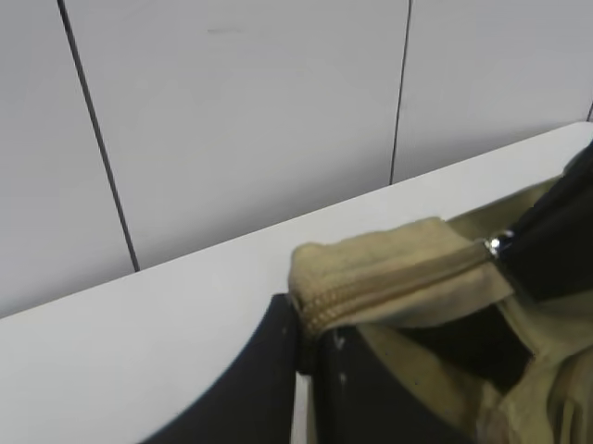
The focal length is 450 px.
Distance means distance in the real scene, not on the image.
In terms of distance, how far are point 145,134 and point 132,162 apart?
30mm

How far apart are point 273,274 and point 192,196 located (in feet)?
0.412

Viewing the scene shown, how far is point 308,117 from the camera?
53.0 cm

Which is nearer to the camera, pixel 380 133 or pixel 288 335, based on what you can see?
pixel 288 335

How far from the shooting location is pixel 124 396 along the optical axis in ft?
1.182

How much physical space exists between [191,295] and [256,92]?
219 millimetres

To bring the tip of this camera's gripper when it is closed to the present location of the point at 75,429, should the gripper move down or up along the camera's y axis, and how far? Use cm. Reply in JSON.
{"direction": "down", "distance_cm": 13.3}

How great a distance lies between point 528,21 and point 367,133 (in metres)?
0.283

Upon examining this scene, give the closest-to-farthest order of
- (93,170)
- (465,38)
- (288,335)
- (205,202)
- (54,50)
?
(288,335)
(54,50)
(93,170)
(205,202)
(465,38)

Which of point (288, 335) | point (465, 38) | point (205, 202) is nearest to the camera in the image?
point (288, 335)

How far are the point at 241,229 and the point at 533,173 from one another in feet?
1.332

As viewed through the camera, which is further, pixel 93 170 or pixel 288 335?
pixel 93 170

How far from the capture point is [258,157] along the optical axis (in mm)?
522

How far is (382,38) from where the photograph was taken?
0.530 metres

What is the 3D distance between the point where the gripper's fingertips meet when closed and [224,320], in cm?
31.8

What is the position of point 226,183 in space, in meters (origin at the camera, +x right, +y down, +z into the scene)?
(-0.080, -0.026, 0.517)

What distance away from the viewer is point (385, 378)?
0.079 m

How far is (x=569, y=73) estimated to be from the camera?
0.739m

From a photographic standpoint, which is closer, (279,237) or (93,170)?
(93,170)

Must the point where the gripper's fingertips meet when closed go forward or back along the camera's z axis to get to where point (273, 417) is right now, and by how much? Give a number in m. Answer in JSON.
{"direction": "back", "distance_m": 0.054}

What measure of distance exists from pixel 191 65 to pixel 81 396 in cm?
29.9

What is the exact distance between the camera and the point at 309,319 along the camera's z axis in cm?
10.0

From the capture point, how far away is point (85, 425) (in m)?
0.341

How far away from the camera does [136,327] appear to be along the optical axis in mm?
416

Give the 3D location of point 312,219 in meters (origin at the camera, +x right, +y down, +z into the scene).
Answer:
(0.019, 0.016, 0.549)

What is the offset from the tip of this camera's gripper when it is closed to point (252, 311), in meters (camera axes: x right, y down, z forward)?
(-0.044, 0.067, 0.310)

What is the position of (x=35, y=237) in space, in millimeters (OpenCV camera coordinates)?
(-245, 29, 432)
